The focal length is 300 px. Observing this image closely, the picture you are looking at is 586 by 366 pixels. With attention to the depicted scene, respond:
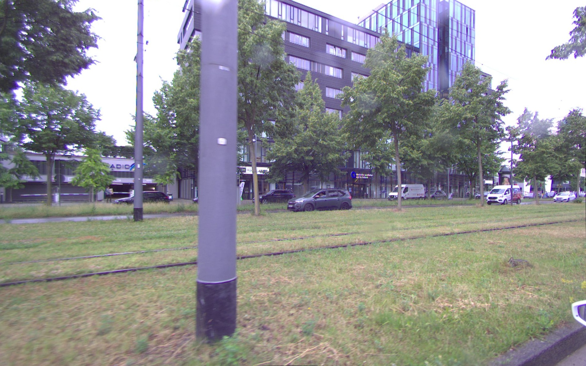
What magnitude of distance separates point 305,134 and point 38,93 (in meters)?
18.7

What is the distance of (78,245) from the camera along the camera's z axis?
7077mm

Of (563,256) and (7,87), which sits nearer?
(563,256)

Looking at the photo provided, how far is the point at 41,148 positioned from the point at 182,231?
1688 centimetres

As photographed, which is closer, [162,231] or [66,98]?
[162,231]

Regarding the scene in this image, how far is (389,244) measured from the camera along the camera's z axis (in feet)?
24.1

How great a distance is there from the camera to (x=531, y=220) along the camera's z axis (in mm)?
13080

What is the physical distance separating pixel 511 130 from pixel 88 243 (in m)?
35.9

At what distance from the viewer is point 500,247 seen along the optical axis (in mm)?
7081

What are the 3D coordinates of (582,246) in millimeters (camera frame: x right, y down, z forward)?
(6544, 1337, 6837)

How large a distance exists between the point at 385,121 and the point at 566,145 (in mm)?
30564

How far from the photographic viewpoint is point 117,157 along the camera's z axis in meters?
44.0

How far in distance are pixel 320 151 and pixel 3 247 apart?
25.0m

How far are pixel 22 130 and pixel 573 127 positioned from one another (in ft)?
174

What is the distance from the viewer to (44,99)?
17987 millimetres

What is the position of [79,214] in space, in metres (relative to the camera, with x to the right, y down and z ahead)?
(-12.48, 1.64, 17.40)

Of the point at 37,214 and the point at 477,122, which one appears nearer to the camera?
the point at 37,214

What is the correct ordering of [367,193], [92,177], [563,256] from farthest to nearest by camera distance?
1. [367,193]
2. [92,177]
3. [563,256]

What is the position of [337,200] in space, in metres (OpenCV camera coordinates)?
(2.81, 1.00, 19.86)

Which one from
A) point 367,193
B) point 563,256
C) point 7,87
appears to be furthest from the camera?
point 367,193

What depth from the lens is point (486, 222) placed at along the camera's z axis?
1209 centimetres

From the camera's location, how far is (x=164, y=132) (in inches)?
861

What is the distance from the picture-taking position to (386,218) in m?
13.6
